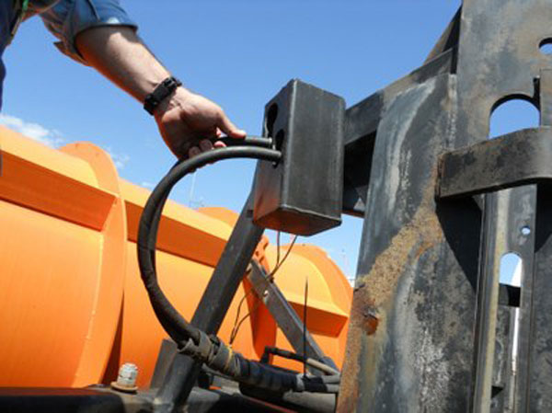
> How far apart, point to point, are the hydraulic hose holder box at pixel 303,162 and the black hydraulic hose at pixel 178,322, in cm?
About 33.3 cm.
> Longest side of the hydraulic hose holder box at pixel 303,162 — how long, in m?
0.245 m, roughly.
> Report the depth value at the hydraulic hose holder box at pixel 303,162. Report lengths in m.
Around 1.393 m.
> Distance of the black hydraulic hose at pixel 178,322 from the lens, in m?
About 1.391 m.
